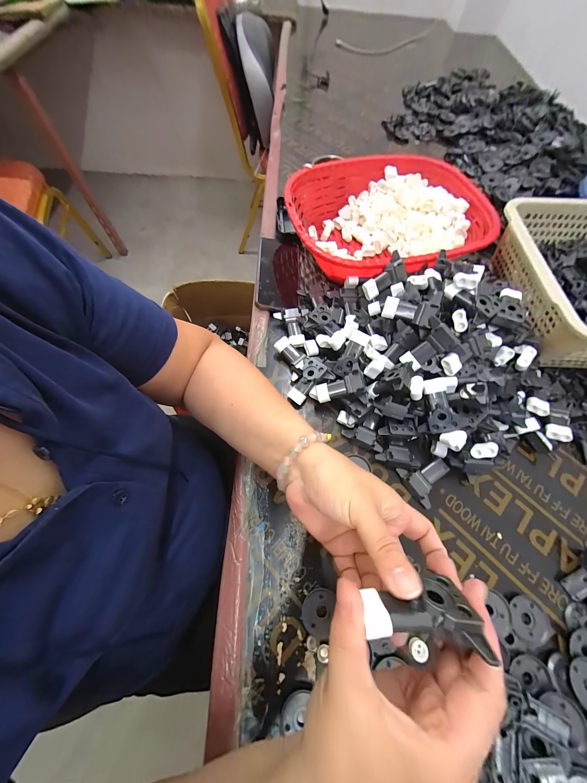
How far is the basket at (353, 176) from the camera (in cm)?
46.8
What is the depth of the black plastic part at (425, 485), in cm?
33.3
